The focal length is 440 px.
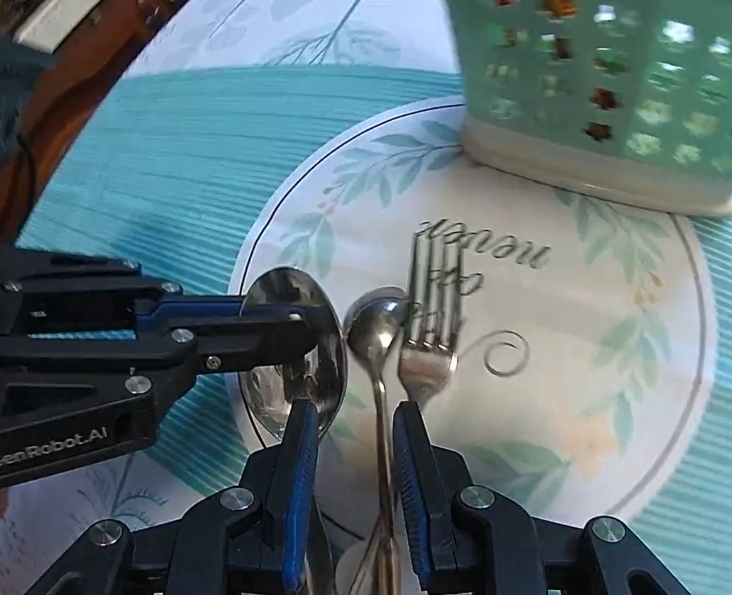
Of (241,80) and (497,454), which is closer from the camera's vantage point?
(497,454)

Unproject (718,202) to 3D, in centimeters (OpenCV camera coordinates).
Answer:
(14.1, -4.0, 13.3)

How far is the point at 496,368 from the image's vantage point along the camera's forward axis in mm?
152

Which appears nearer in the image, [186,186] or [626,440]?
[626,440]

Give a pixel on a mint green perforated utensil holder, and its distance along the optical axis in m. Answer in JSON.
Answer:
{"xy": [617, 35], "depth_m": 0.099}

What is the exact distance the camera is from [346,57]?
9.73 inches

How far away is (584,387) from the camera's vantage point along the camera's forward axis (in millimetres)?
140

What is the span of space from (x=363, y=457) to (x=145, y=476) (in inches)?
4.33

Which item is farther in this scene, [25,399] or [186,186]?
[186,186]

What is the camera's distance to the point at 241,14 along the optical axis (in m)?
0.322

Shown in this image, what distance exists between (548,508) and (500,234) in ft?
0.343

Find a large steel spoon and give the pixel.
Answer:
(326, 319)

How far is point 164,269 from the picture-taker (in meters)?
0.224

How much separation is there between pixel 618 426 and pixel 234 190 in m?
0.211

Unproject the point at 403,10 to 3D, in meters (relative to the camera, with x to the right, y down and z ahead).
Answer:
(0.027, -0.193, 0.253)

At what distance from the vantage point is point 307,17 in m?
0.283

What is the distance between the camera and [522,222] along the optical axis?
6.69 inches

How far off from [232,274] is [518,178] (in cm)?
13.7

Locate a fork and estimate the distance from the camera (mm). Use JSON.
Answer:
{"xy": [429, 306], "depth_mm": 167}

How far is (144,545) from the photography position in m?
0.060

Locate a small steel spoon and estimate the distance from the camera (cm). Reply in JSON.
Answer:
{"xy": [375, 319], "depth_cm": 15.7}
